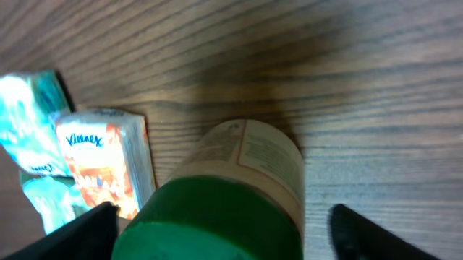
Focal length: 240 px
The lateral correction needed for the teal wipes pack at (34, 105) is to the left.
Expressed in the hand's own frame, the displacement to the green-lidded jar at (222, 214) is 0.2 cm left, 2.1 cm up and 2.1 cm back.
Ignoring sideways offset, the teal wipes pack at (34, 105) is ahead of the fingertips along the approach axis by 7.1 cm.
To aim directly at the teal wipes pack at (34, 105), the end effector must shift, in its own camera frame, up.
